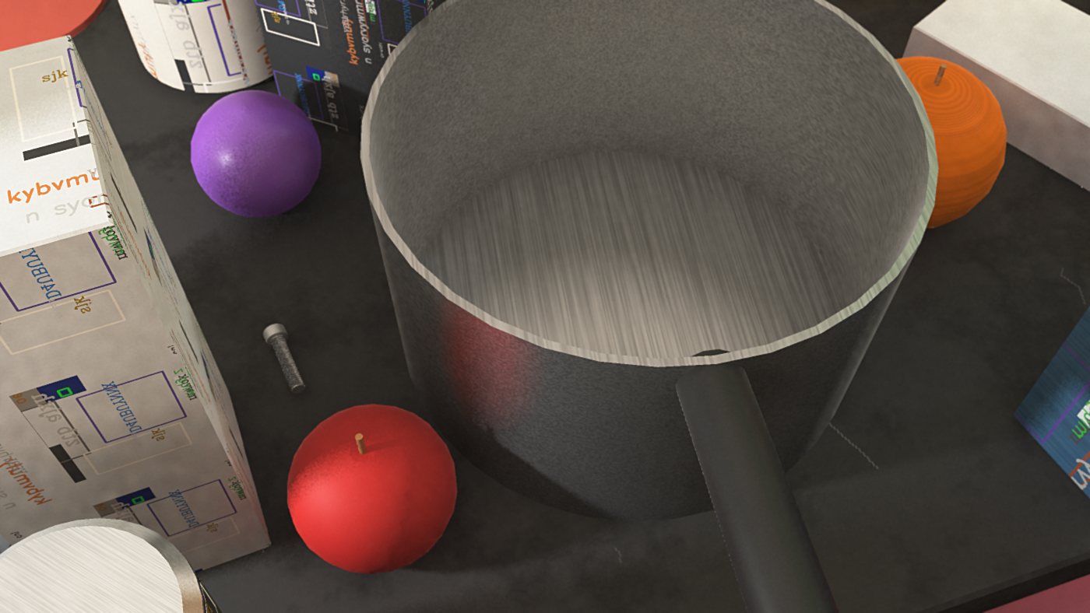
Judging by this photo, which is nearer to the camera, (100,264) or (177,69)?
(100,264)

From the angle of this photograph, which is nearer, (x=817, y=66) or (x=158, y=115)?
(x=817, y=66)

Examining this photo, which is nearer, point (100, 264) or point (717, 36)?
point (100, 264)

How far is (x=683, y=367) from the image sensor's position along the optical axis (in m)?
0.325

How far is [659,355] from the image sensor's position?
458 millimetres

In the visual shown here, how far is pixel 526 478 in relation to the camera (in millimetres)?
411

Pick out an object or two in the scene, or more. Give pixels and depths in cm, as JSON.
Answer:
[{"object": "bolt", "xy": [284, 355], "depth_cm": 45.4}, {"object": "ball", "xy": [255, 153], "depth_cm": 46.4}]

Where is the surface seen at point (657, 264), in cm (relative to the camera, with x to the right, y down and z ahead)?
(5.0, -1.9, 48.7)

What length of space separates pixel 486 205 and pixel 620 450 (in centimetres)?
17.4

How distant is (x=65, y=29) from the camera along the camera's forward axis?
0.577 m

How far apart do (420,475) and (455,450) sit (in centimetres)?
6.2

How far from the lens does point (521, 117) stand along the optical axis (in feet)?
1.618

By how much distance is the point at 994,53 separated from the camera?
52.6cm

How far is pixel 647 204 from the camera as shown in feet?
1.664

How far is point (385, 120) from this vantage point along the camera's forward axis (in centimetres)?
40.5

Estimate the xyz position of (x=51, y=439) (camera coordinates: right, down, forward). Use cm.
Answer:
(-14.1, 3.8, 31.2)

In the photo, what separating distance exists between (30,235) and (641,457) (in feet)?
0.672

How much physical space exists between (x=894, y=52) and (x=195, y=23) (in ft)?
1.163
